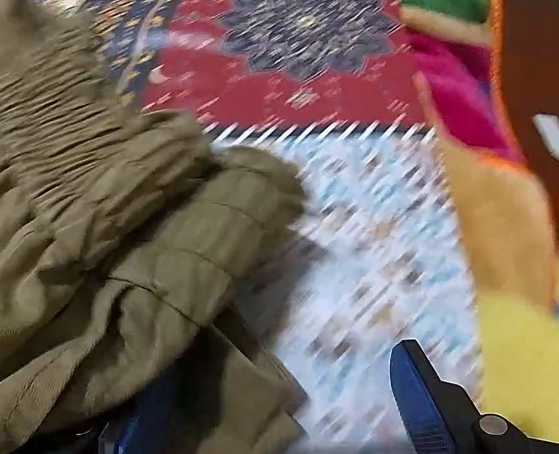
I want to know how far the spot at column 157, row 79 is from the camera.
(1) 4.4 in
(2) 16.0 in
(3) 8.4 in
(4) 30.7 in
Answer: (3)
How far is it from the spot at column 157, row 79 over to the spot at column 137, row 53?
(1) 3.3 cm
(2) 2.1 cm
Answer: (1)
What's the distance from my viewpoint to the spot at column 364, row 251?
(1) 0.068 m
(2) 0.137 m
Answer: (2)
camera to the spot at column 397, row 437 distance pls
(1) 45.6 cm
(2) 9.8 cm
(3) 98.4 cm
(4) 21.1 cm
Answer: (2)
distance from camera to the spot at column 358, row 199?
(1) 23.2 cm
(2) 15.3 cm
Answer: (2)
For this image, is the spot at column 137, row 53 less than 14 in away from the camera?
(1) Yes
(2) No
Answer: (1)
